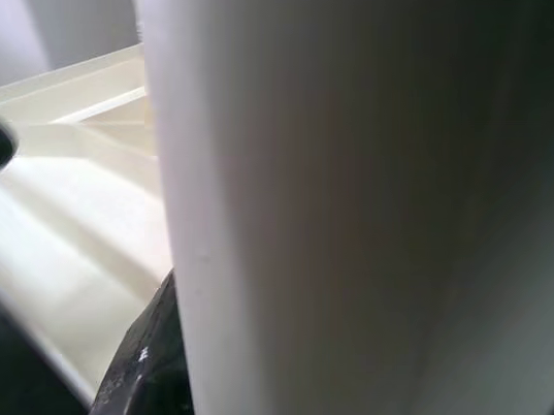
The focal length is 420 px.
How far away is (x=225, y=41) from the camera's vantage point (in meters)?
0.048

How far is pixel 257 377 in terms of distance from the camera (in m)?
0.063

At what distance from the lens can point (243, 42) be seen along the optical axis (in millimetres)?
48

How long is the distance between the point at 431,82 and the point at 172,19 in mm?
32

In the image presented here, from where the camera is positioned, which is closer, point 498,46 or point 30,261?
point 498,46

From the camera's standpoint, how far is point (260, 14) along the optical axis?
0.152ft

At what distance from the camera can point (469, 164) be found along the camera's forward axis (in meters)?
0.047

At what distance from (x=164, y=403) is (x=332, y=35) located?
52 millimetres

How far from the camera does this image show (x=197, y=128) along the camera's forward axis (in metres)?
0.057

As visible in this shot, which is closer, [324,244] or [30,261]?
[324,244]

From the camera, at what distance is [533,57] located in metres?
0.044

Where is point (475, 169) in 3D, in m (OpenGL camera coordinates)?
(0.023, 0.004, -0.048)

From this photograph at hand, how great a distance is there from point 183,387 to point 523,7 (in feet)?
0.208

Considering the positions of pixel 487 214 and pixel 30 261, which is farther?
pixel 30 261

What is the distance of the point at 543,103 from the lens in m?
0.046

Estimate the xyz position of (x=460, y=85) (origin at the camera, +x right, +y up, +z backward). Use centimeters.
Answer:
(2.0, 1.3, -4.5)

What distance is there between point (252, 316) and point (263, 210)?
0.052 feet

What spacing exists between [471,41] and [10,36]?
0.984 metres

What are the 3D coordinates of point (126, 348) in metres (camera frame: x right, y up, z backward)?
(-0.022, -0.021, -0.062)

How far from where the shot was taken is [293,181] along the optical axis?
0.170 ft

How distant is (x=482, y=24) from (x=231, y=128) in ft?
0.100
